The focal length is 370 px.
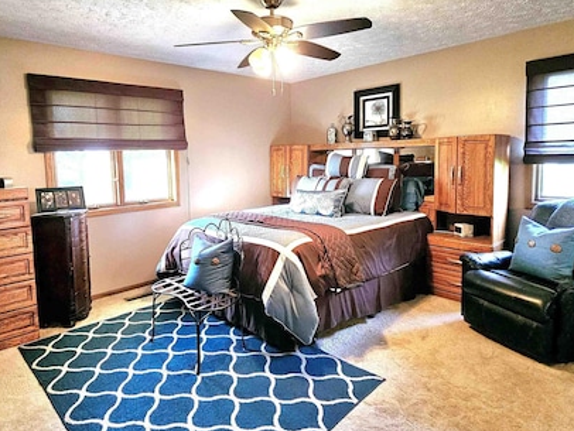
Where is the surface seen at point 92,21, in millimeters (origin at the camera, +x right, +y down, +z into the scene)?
(-1576, -1570, 2751)

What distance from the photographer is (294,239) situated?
2.92 metres

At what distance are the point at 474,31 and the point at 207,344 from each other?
3639 mm

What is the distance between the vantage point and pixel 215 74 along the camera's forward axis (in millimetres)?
4561

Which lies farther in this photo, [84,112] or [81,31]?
[84,112]

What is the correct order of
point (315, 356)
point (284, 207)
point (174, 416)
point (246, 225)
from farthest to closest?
point (284, 207), point (246, 225), point (315, 356), point (174, 416)

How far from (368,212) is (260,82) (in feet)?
8.30

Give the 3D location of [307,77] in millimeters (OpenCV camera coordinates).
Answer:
(276, -1987, 5166)

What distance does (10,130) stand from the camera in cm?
310

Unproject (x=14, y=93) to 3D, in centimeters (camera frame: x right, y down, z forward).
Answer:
(-247, -111, 309)

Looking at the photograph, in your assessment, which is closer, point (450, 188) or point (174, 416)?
point (174, 416)

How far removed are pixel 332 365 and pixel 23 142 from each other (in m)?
3.25

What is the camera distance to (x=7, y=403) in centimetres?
221

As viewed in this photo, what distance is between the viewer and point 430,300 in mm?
3857

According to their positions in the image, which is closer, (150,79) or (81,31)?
(81,31)

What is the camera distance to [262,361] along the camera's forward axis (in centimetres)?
272

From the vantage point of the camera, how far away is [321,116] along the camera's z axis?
528 centimetres

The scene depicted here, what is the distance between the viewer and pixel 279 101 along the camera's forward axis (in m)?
5.42

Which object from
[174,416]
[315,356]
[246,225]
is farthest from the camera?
[246,225]

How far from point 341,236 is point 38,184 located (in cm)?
284

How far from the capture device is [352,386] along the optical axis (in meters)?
2.45

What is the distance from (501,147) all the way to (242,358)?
9.73 feet

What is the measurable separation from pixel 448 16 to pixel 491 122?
132 cm
